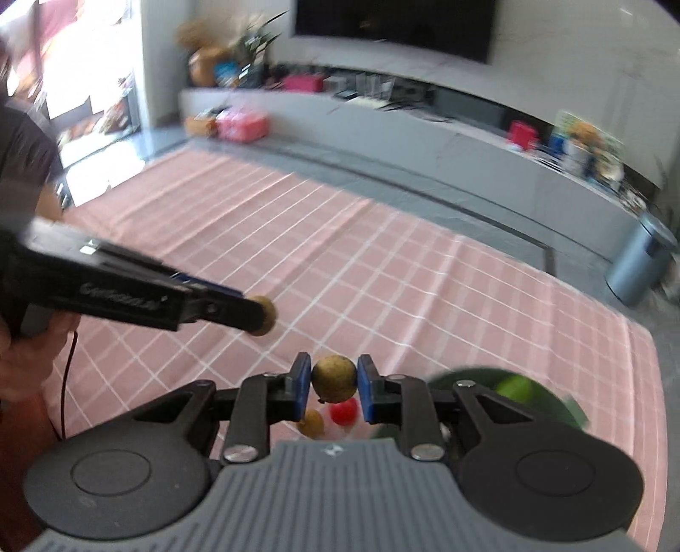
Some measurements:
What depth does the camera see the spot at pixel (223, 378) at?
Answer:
Maybe 29.8 centimeters.
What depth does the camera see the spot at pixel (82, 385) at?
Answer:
Maybe 26.0 centimeters.
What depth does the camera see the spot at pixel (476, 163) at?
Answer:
Maybe 144.1 centimeters.
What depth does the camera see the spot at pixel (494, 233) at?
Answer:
Maybe 131.8 centimeters.
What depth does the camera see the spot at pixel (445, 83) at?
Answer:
Maybe 145.5 centimeters.
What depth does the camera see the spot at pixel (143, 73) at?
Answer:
Maybe 185.3 centimeters.
